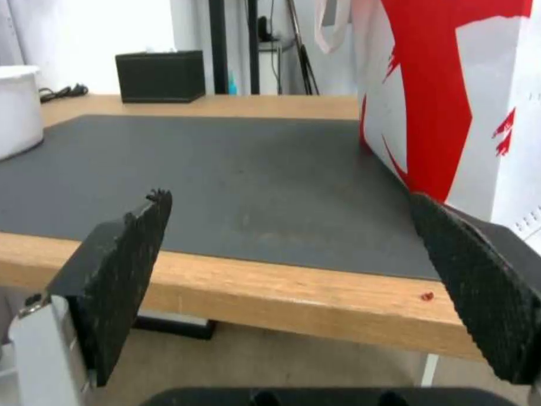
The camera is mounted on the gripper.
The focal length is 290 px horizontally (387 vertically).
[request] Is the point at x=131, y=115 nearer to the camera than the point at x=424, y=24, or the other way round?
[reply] The point at x=424, y=24
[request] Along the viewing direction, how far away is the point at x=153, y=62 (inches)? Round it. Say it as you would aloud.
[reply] Twenty-nine inches
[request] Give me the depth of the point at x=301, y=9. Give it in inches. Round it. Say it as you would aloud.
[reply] One hundred seven inches
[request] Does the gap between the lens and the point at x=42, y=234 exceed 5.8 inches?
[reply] Yes
